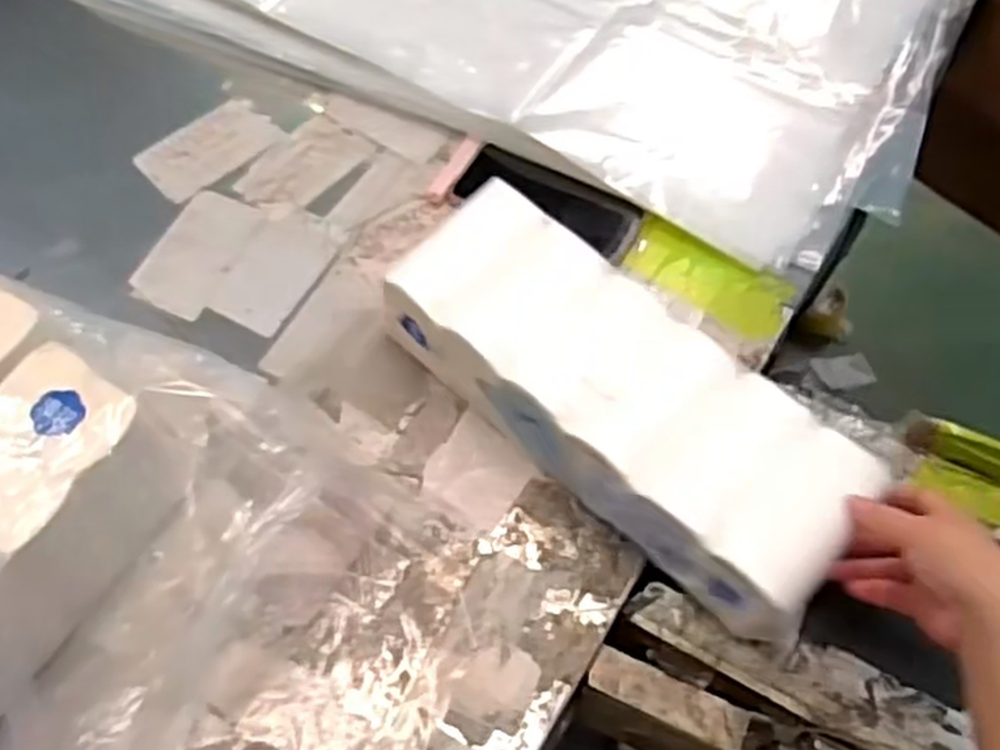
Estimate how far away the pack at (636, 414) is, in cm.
66.3
